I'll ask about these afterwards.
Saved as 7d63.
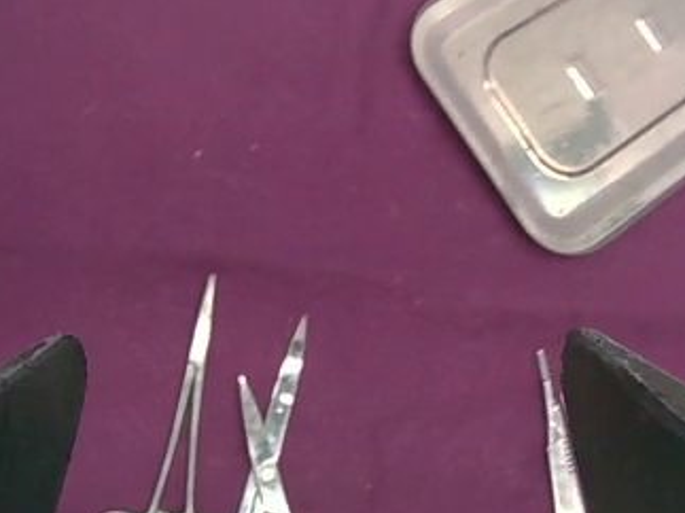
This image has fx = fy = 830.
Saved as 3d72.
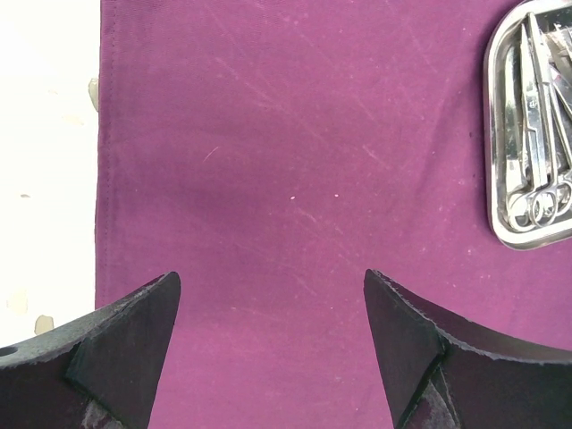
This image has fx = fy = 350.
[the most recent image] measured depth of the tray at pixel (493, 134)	23 cm
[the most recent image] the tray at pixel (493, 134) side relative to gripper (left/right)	right
